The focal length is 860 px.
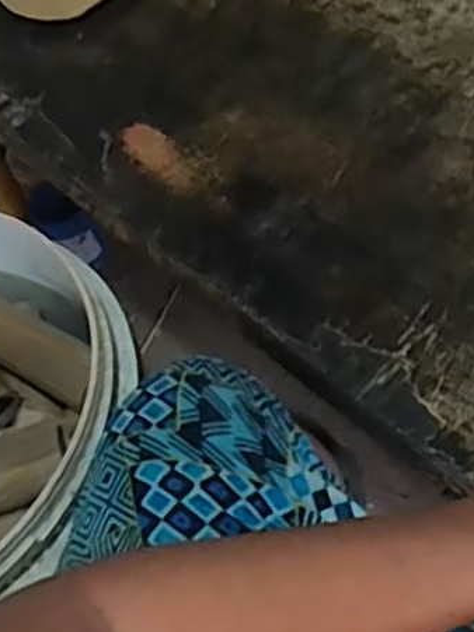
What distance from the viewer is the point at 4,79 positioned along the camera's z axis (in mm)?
823

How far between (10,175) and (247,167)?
2.245 ft

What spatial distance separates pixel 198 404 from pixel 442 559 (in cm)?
24.4

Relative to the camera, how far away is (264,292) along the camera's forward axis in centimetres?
65.8

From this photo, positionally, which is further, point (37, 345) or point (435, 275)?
point (37, 345)

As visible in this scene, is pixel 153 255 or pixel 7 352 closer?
pixel 153 255

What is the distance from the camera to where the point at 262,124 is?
75.5 cm

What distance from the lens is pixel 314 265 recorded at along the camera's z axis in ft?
2.19

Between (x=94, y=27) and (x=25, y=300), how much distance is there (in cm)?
27.8

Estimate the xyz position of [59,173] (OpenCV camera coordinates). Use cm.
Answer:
(-15.4, -12.5, 76.2)

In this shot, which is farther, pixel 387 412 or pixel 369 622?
pixel 387 412

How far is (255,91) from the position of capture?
77.8cm

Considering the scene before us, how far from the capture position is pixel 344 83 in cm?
77.5

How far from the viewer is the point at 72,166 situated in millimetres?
765

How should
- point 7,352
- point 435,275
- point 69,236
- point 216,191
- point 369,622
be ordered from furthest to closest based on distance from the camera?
point 69,236, point 7,352, point 216,191, point 435,275, point 369,622

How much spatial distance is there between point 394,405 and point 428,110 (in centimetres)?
29.6

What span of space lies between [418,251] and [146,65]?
0.33m

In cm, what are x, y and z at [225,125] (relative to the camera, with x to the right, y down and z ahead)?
(-1.0, -16.9, 75.8)

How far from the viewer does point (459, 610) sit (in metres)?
0.39

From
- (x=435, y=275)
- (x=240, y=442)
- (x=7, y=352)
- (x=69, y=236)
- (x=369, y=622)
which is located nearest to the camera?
(x=369, y=622)

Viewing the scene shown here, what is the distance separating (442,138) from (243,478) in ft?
1.15

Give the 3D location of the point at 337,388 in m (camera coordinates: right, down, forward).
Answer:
(0.072, 0.052, 0.611)

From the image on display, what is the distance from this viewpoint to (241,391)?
2.026ft
